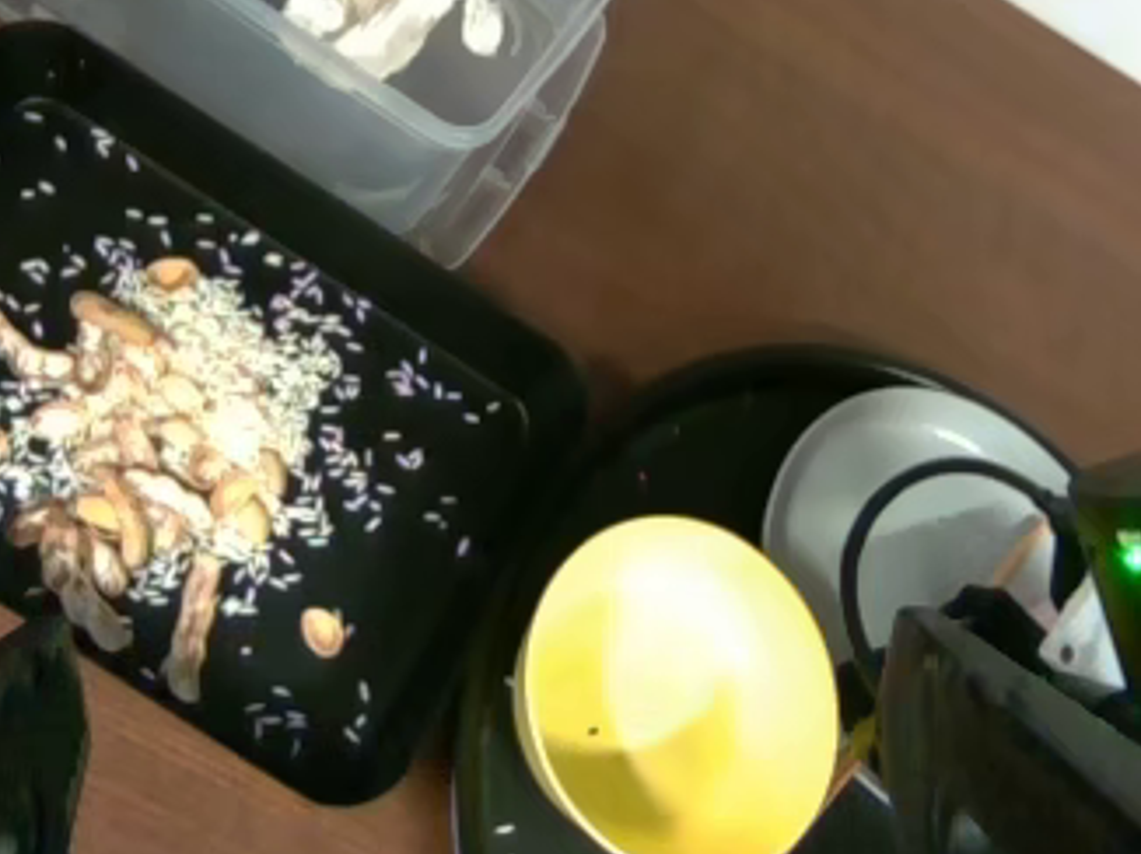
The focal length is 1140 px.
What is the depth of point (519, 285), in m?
0.501
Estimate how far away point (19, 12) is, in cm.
47.5
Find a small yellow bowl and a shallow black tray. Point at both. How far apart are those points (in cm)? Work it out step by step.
Small yellow bowl: pixel (673, 684), depth ≈ 43.4 cm
Shallow black tray: pixel (43, 113), depth ≈ 45.9 cm
Difference in the image plane ≈ 33.5 cm
Depth difference = 45.9 - 43.4 = 2.5 cm
Straight-line distance = sqrt(difference in the image plane^2 + depth difference^2) = sqrt(33.5^2 + 2.5^2) = 33.6 cm
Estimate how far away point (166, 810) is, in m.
0.369
